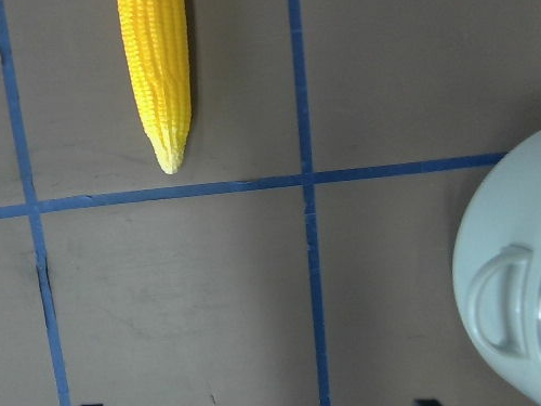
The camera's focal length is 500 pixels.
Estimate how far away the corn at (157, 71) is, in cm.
38.1
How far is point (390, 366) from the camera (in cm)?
45.8
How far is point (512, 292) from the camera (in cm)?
32.4
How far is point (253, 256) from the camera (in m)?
0.44
